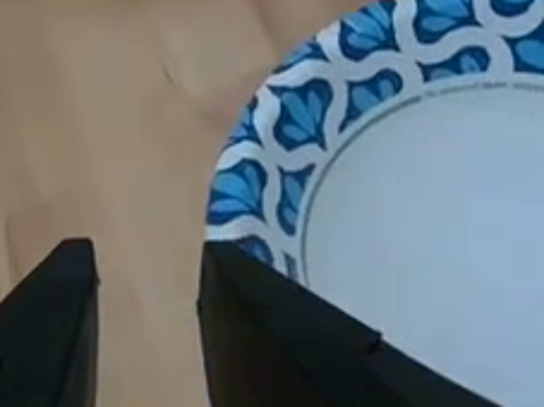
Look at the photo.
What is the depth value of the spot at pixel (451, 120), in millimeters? 300 millimeters
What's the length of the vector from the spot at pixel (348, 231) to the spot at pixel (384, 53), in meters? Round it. 0.06 meters
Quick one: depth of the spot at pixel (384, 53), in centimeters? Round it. 29 centimeters
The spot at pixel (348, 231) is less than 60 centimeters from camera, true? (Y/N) Y
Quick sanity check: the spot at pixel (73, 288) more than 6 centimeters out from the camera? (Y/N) Y
